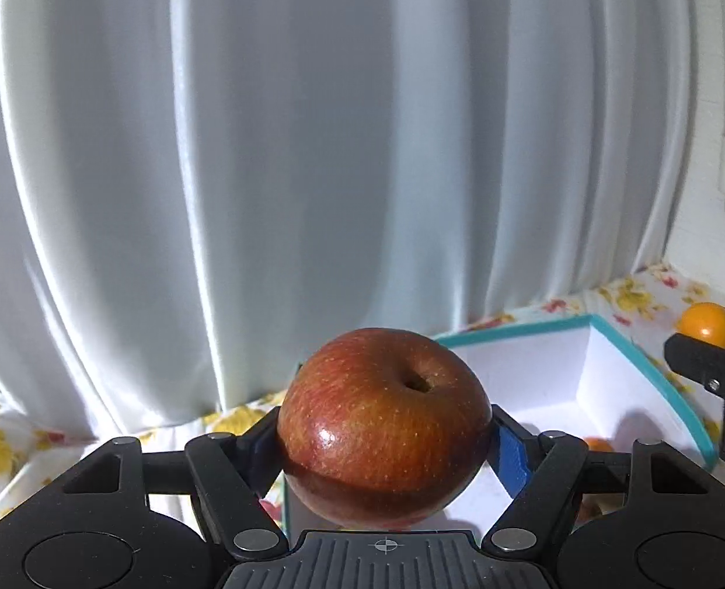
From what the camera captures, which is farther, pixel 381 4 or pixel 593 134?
pixel 593 134

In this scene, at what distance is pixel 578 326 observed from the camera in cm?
37.4

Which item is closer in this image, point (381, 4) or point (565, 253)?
point (381, 4)

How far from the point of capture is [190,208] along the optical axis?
1.149 ft

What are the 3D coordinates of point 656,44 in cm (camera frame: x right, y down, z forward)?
(41.4, -36.4, 44.1)

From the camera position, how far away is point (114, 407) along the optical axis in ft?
1.40

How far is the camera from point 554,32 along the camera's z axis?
387mm

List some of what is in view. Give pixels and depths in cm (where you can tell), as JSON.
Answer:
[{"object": "red apple", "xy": [383, 425], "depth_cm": 10.0}, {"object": "teal-rimmed white box", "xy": [649, 372], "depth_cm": 29.3}, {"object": "orange fruit", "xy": [707, 323]}]

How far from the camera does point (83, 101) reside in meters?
0.29

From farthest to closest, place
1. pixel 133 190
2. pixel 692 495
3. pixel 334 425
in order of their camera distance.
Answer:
pixel 133 190 > pixel 334 425 > pixel 692 495

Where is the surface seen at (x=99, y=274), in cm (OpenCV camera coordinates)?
(-24.4, -2.0, 35.3)

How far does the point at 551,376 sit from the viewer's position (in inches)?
15.76

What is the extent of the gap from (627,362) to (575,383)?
9.2 centimetres

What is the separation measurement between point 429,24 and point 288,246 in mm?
260

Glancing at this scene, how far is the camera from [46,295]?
0.37m

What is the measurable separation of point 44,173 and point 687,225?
85.7cm

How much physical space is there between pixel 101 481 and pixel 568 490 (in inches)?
3.83

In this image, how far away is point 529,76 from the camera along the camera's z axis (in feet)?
1.35
